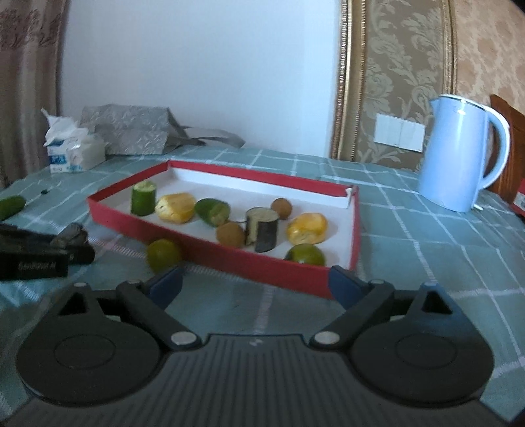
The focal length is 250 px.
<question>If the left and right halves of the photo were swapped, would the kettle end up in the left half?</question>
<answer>yes</answer>
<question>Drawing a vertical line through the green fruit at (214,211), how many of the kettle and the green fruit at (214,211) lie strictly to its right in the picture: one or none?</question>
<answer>one</answer>
